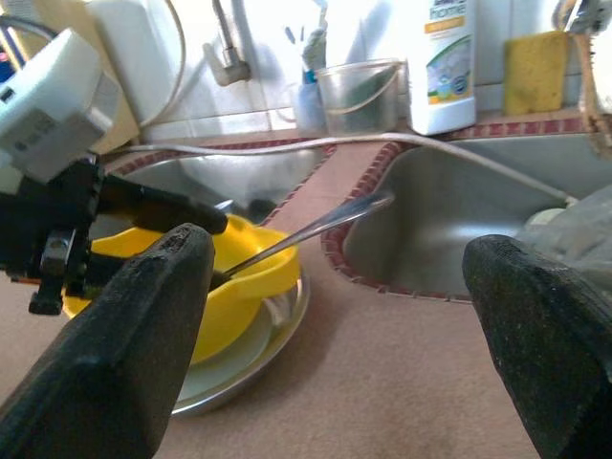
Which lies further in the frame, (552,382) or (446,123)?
(446,123)

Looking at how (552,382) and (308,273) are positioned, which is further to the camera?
(308,273)

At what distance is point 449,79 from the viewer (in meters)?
0.453

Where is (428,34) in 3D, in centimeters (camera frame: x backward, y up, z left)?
(-42.9, 20.9, -13.7)

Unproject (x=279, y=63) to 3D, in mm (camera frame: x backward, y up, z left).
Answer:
(-625, 258, 43)

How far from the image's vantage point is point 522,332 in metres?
0.076

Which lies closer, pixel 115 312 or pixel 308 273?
pixel 115 312

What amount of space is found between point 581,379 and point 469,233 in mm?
499

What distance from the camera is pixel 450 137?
1.595 ft

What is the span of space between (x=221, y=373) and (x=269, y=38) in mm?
556

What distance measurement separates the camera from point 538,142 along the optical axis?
449mm

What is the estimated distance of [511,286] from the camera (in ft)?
0.260

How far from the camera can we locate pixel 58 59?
12.8 cm

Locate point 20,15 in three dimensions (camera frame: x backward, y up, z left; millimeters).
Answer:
(-588, 314, 433)

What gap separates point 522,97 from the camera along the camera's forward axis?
18.86 inches

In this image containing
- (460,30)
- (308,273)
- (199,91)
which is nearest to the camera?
(308,273)

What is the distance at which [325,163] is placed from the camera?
478 mm

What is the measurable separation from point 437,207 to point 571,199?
0.505ft

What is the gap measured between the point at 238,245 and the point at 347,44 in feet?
1.450

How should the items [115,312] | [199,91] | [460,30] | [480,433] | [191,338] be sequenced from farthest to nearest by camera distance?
1. [199,91]
2. [460,30]
3. [480,433]
4. [191,338]
5. [115,312]

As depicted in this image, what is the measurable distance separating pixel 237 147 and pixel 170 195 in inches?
16.98

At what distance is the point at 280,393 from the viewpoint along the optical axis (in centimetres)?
19.5

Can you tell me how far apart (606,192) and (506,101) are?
16.2 centimetres
